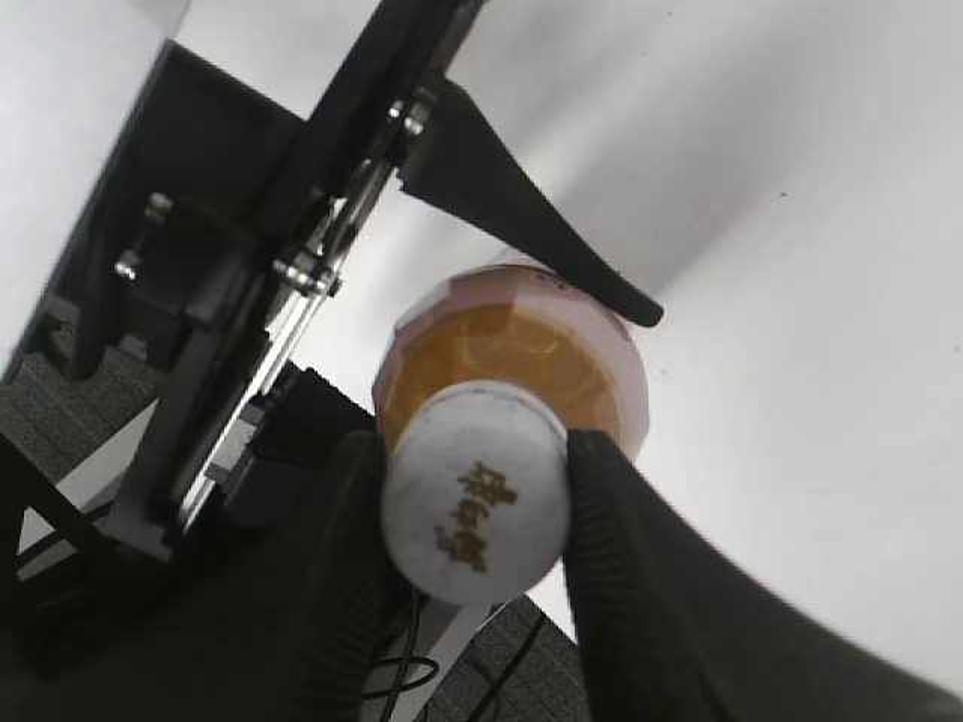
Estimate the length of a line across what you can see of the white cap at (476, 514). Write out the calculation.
Actual span ≈ 3.4 cm
Edge pixels: (476, 381), (476, 603)
Span in pixels = 603 - 381 = 222 px
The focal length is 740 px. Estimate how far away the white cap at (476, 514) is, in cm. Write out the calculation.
Depth = focal length × actual span / span in pixels = 740 × 3.4 / 222 = 11.3 cm
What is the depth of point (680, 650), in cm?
6.4
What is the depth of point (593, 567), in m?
0.095
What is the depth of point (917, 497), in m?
0.313
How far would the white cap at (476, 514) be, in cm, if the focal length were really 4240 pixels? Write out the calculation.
Depth = focal length × actual span / span in pixels = 4240 × 3.4 / 222 = 64.9 cm
